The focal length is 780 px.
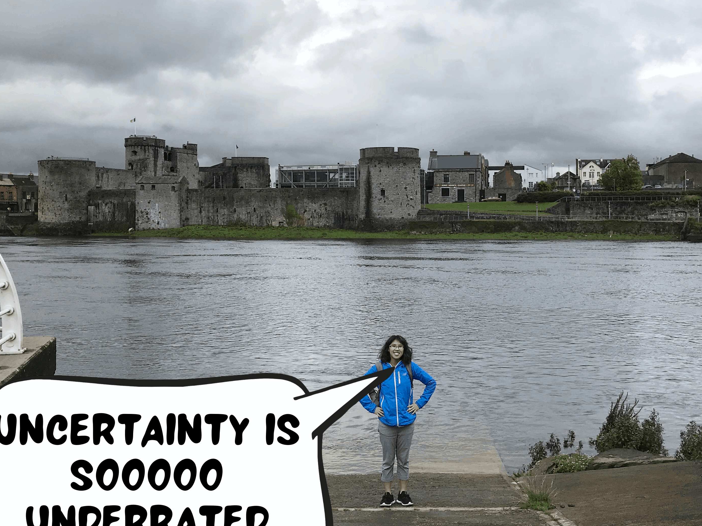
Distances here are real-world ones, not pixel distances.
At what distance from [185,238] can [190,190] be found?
6.59 m

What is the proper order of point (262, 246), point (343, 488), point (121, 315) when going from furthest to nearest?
point (262, 246)
point (121, 315)
point (343, 488)

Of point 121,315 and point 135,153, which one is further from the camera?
point 135,153

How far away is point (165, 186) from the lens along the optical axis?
70.3 metres

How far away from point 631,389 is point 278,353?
6.15 meters

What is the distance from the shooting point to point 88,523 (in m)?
2.68

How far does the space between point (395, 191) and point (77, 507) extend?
6253 centimetres

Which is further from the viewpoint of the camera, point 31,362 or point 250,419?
point 31,362

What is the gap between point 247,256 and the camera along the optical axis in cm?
4383

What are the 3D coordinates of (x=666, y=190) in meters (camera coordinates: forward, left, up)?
(71.29, -29.65, 6.80)

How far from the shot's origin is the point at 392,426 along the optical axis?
18.1 feet

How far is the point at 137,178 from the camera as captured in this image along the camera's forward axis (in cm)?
7378

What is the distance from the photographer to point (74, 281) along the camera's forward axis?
28.7 metres

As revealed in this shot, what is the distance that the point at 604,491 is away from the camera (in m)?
5.86

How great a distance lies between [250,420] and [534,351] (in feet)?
40.1

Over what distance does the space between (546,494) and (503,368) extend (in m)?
7.15

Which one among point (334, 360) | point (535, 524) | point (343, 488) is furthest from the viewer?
point (334, 360)

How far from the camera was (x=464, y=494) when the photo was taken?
19.0ft

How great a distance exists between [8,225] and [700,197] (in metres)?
63.8

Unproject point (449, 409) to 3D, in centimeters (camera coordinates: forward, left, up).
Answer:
(1001, -126, -187)

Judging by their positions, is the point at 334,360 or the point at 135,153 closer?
the point at 334,360

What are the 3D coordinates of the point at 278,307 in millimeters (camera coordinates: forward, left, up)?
(20954, 1898, -1163)

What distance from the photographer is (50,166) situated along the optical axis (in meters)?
74.1
